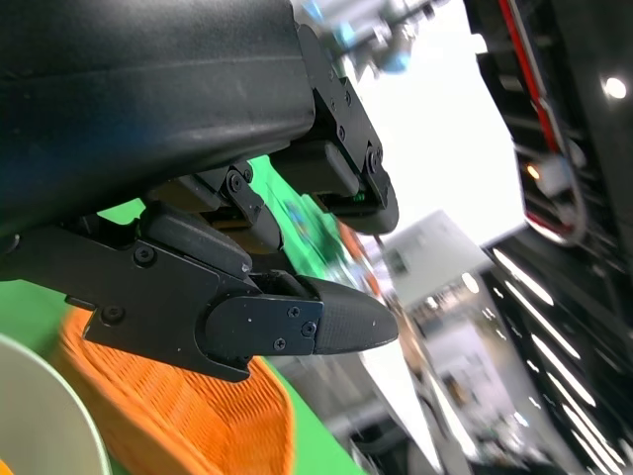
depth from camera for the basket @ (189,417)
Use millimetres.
About 437 mm.

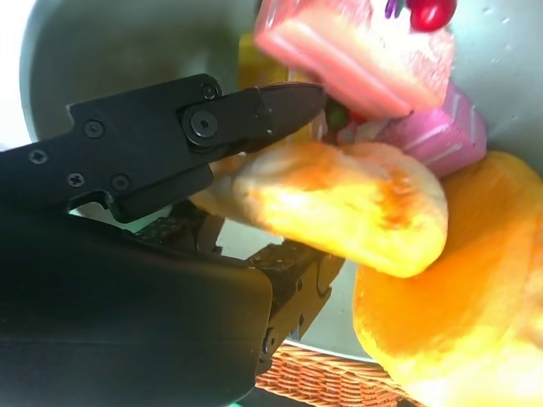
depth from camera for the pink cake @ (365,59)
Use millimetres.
About 114 mm.

